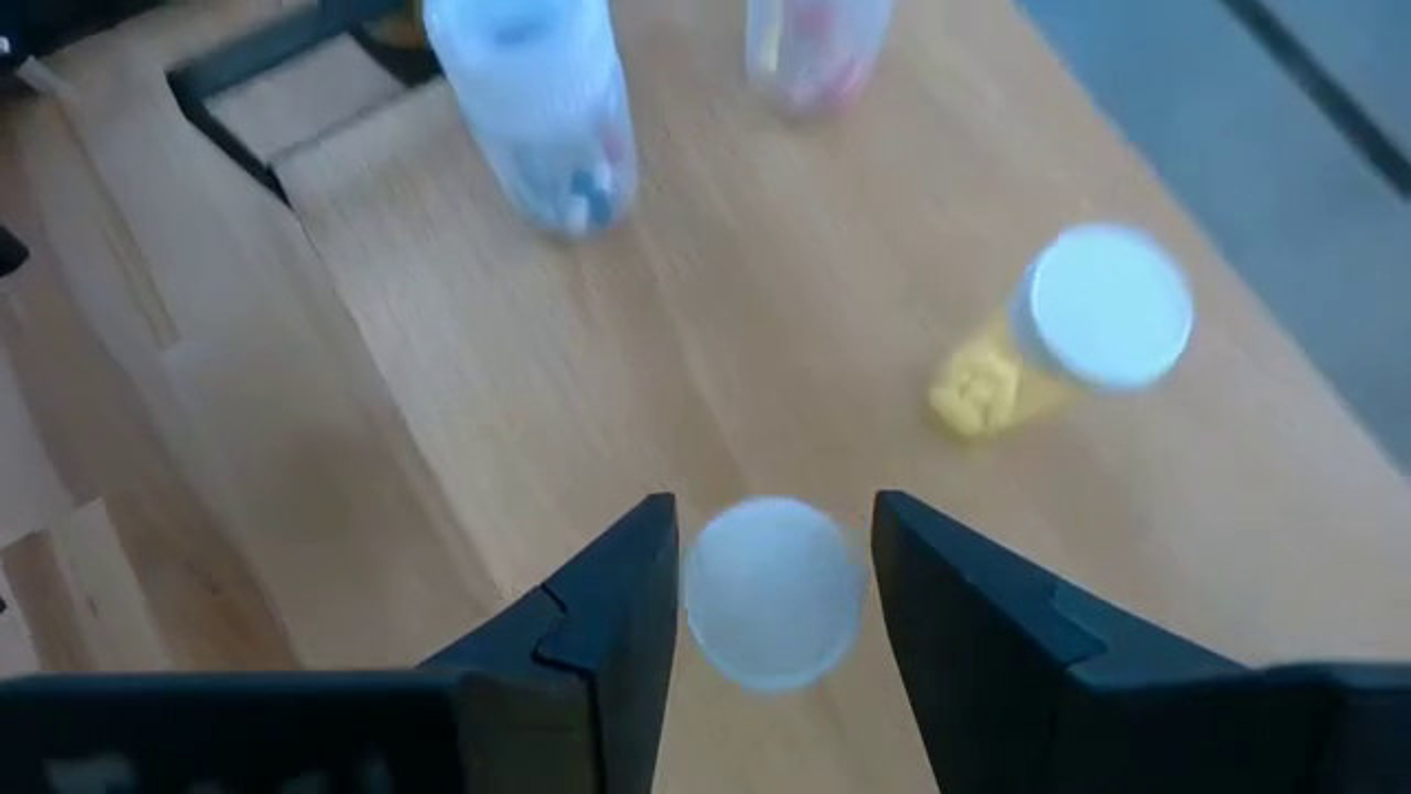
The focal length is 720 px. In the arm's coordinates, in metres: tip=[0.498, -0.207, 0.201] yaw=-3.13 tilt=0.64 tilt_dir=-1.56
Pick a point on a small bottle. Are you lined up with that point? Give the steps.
Small bottle: at (770, 594)
Going straight down, the gripper lands at: (790, 519)
Error right in the image: about -0.004 m
Error up in the image: about -0.011 m
Image right, in the arm's axes = (cos(yaw), sin(yaw)) = (cos(-3.13), sin(-3.13)) = (-1.000, -0.012)
Image up, in the arm's axes = (-sin(yaw), cos(yaw)) = (0.012, -1.000)
Move = error right * image right + error up * image up = -0.004 * (-1.000, -0.012) + (-0.011) * (0.012, -1.000) = (0.004, 0.011) m
Target = tip + move = (0.498, -0.207) + (0.004, 0.011) = (0.502, -0.196) m
Distance to move = sqrt(0.004^2 + 0.011^2) = 0.012 m
Lined up (within 0.02 m)? 0.012 < 0.02, so yes
